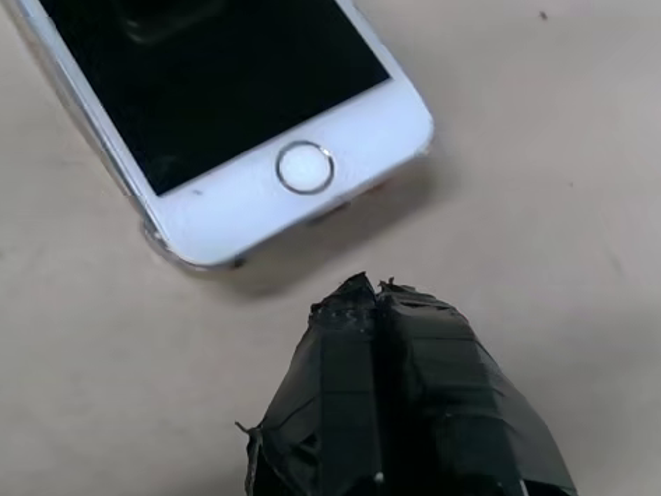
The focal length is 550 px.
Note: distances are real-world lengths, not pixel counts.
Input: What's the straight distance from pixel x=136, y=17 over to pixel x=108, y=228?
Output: About 4.1 cm.
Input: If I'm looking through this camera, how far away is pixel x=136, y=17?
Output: About 10.6 cm.
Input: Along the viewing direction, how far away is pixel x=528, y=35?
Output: About 13.6 cm.
